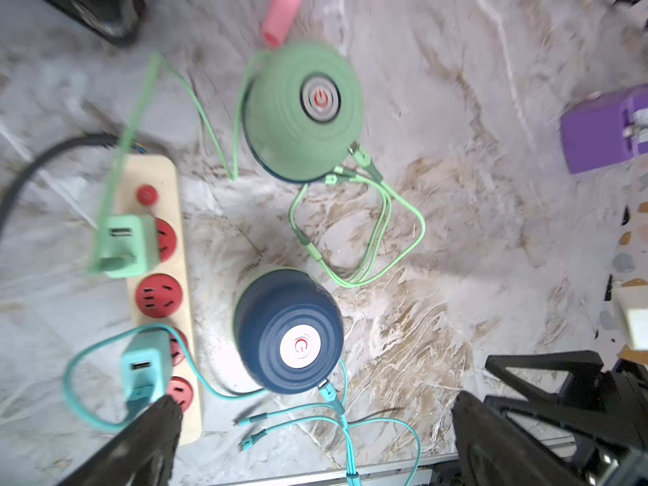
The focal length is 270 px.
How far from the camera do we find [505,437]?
70mm

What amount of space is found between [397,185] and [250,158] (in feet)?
0.594

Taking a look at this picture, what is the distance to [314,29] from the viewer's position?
293 mm

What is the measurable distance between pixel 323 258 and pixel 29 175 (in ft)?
0.873

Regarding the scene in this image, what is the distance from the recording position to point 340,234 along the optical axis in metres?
0.322

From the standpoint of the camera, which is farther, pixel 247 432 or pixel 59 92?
pixel 247 432

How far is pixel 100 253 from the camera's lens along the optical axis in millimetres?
174

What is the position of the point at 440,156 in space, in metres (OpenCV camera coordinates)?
(0.153, -0.105, 0.368)

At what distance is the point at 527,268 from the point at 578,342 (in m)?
0.221

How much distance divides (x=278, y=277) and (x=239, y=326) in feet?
0.145

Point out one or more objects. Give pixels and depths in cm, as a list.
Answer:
- purple metronome [626,126]: 40.3 cm
- pink microphone [278,19]: 26.1 cm

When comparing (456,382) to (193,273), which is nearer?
(193,273)

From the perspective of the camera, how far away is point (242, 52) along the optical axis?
0.268 metres

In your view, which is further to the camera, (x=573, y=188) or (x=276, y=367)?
(x=573, y=188)

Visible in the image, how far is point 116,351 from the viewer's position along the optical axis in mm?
246

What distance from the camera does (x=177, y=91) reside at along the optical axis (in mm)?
250

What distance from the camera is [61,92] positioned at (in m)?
0.219

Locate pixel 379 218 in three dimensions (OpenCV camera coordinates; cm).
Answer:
(6.7, -2.7, 33.9)
